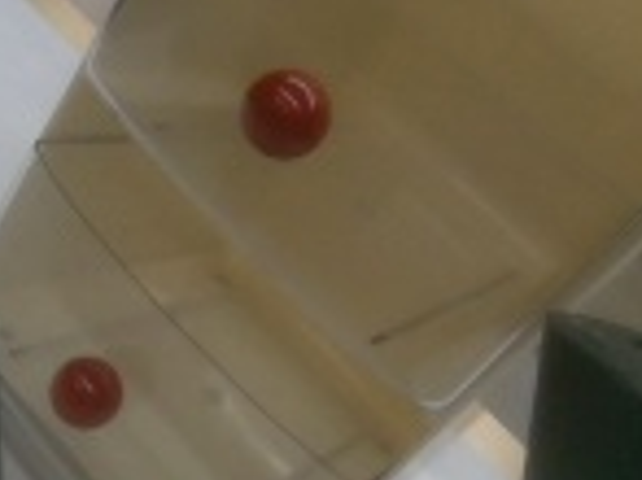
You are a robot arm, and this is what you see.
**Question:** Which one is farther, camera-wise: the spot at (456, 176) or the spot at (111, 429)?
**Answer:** the spot at (111, 429)

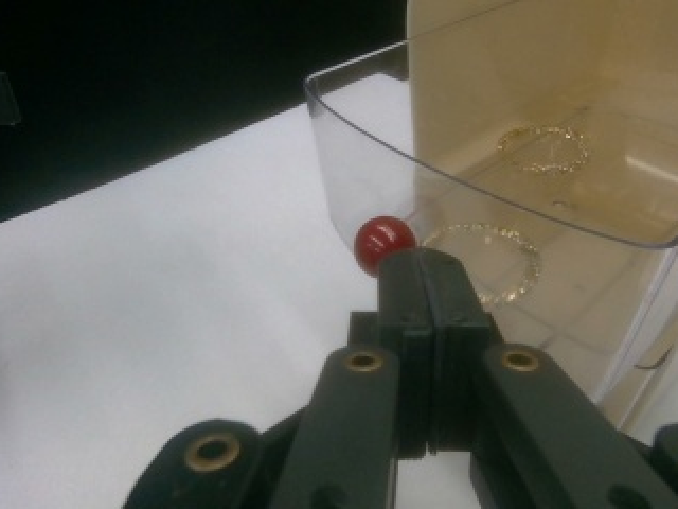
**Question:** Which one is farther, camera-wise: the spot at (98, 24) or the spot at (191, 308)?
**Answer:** the spot at (98, 24)

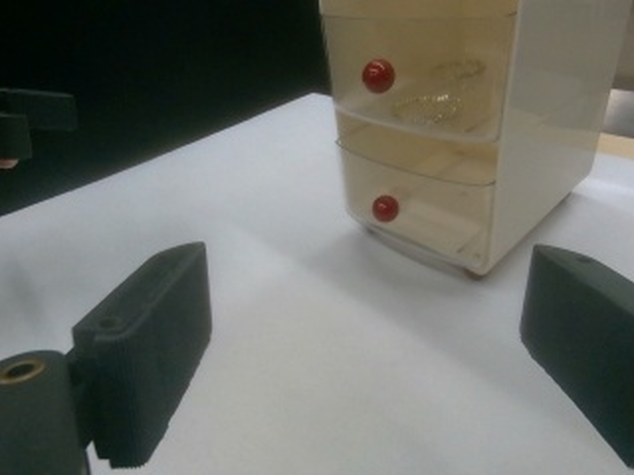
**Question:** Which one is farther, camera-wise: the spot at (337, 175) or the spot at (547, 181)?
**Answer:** the spot at (337, 175)

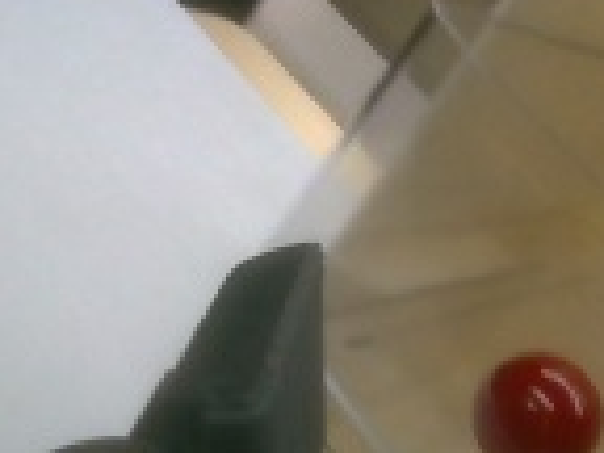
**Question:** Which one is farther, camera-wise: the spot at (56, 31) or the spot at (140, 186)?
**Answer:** the spot at (56, 31)

